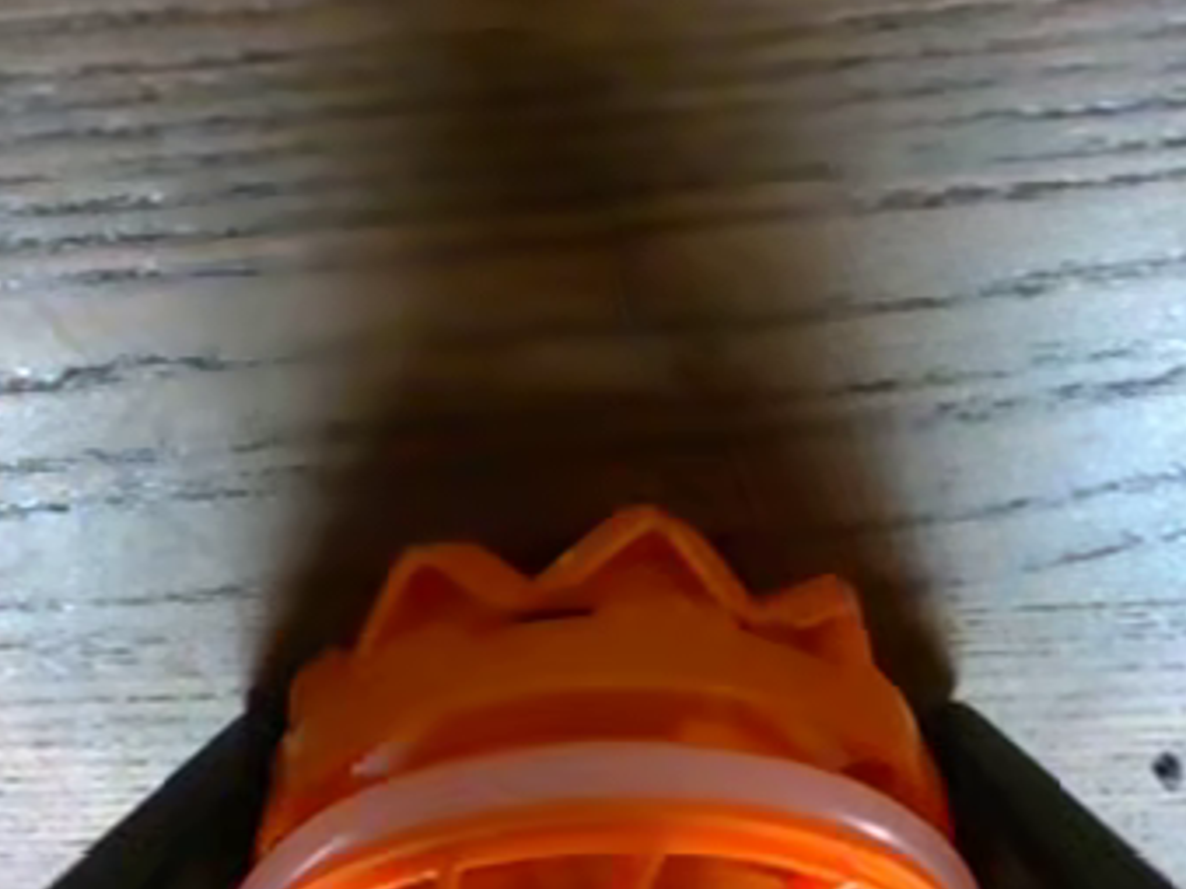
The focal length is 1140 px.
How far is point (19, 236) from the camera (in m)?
0.07
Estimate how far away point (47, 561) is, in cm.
8.7
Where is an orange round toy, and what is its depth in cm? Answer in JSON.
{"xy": [606, 799], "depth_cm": 6.7}
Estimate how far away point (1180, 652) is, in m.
0.10
